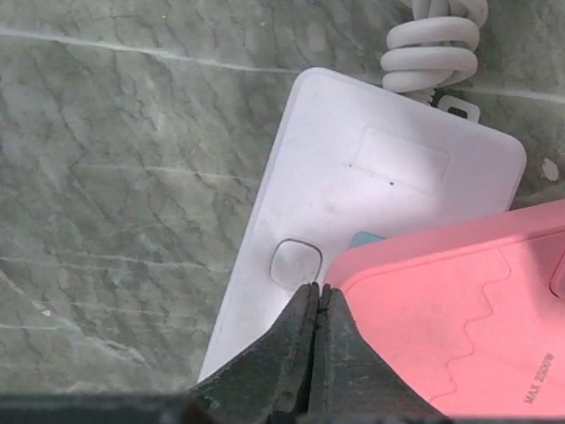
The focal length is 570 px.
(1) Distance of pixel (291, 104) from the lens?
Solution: ~0.179 m
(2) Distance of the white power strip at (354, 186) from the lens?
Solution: ~0.177 m
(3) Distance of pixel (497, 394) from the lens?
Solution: ~0.151 m
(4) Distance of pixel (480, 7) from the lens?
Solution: ~0.179 m
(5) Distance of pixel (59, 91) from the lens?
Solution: ~0.210 m
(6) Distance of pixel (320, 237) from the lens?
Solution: ~0.180 m
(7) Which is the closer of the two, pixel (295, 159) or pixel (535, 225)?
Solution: pixel (535, 225)
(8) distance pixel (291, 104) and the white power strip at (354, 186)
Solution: ~0.032 m
